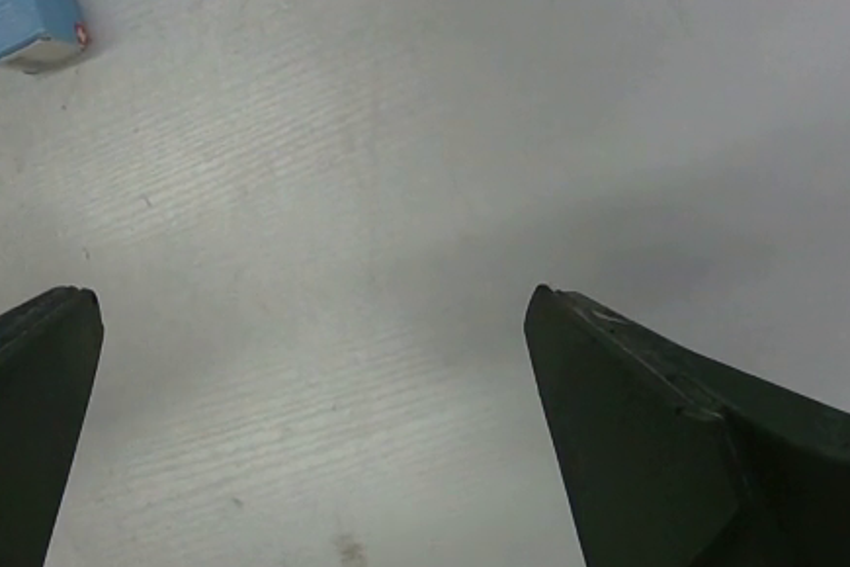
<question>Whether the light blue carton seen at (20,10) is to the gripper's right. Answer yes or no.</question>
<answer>no</answer>
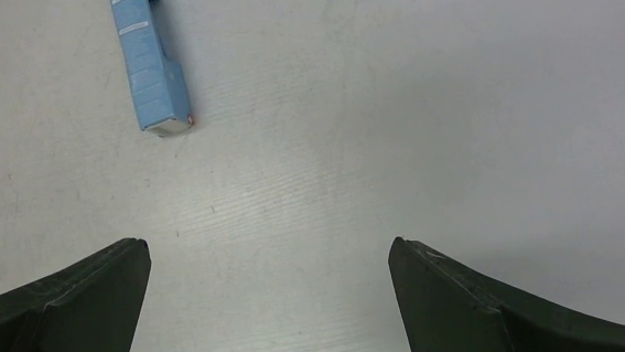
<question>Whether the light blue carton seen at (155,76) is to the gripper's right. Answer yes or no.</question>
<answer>no</answer>
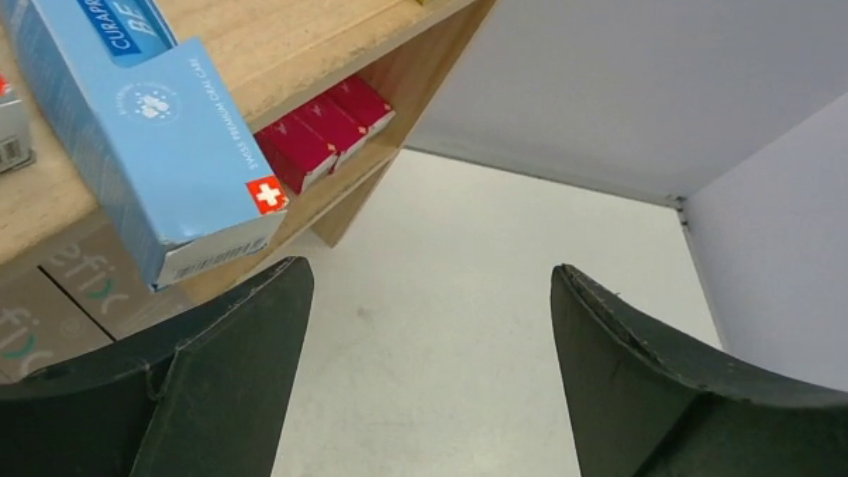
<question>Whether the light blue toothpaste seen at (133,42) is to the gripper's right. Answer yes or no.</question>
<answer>no</answer>
